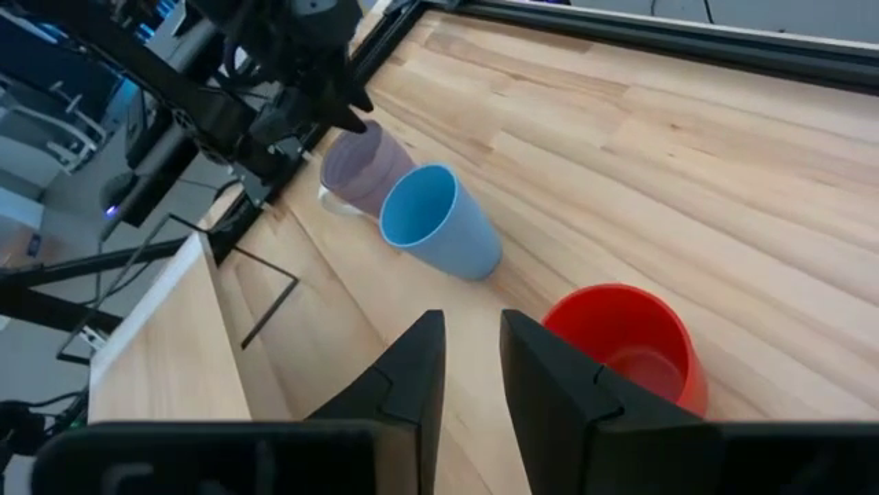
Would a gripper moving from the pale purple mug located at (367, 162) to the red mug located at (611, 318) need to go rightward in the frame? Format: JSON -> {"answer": "yes"}
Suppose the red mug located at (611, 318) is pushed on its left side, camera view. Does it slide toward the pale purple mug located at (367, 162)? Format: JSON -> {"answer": "no"}
